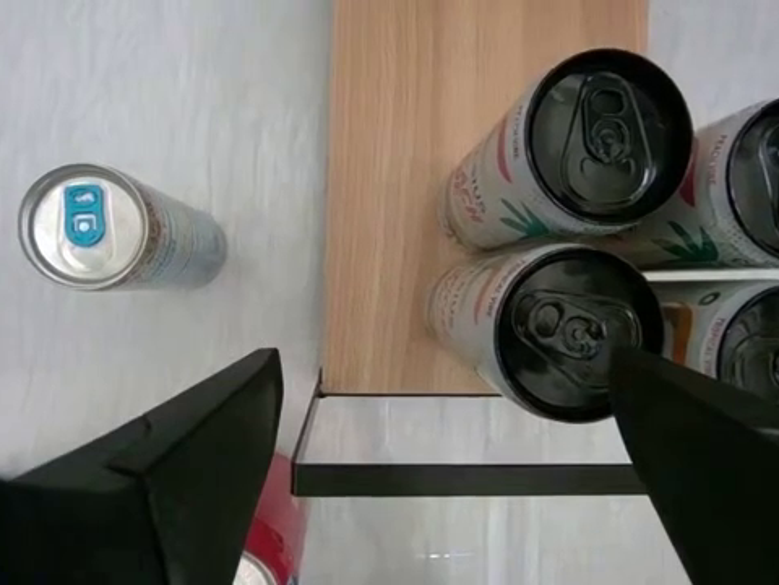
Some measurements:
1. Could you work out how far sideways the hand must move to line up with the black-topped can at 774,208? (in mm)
right 111 mm
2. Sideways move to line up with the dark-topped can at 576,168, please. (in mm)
right 45 mm
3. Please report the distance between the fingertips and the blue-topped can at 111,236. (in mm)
168 mm
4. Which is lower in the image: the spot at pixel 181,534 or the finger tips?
the spot at pixel 181,534
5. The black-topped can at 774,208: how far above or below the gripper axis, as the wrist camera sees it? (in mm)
up 22 mm
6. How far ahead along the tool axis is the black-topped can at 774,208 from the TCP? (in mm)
70 mm
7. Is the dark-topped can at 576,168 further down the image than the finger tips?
no
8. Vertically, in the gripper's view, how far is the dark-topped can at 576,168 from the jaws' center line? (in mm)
up 35 mm
